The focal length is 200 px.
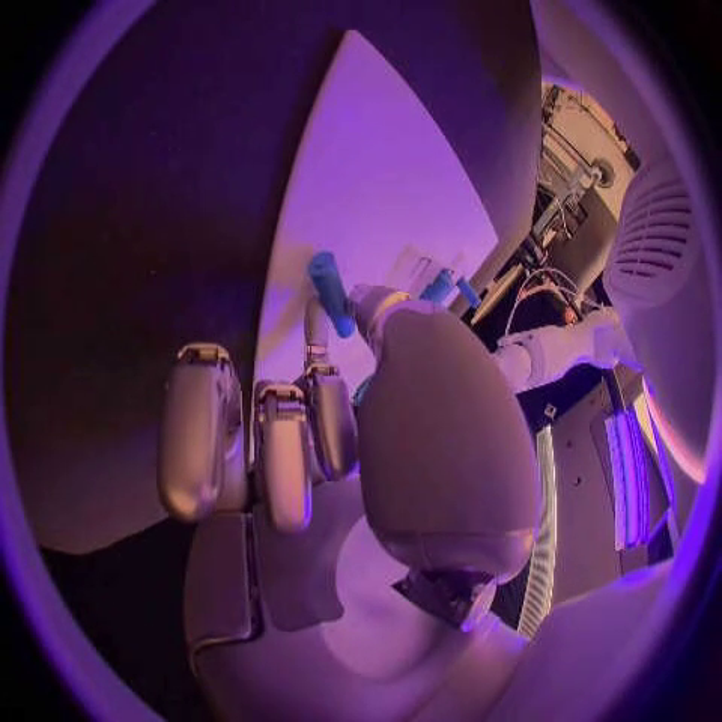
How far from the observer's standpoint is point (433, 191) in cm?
11.9

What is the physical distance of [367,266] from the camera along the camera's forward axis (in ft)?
0.46

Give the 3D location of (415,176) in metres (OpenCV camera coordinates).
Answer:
(0.036, -0.090, 0.101)

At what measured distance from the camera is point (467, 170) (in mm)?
119

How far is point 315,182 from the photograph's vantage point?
0.245ft

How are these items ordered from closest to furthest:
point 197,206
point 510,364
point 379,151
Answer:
point 197,206 < point 379,151 < point 510,364

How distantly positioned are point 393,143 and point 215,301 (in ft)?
0.36

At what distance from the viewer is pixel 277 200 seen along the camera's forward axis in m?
0.07

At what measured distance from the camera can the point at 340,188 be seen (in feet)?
0.27

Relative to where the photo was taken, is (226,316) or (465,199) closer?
(226,316)

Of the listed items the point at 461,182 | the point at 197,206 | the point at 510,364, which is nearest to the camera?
the point at 197,206

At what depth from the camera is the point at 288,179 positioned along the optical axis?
2.72 inches

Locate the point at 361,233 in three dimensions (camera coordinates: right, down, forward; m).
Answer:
(0.003, -0.061, 0.113)

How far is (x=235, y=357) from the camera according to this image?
12.3 cm

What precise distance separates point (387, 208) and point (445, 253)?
0.12 metres

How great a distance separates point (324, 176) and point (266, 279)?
0.05 meters

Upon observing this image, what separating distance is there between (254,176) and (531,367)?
1.760ft

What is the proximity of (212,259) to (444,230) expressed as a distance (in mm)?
181

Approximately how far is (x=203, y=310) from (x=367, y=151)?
102 mm

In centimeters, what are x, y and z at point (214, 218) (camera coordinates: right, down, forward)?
(-5.6, -4.5, 6.1)

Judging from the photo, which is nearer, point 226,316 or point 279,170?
point 279,170

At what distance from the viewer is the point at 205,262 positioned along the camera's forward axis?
0.231 feet

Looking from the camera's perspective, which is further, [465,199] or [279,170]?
[465,199]
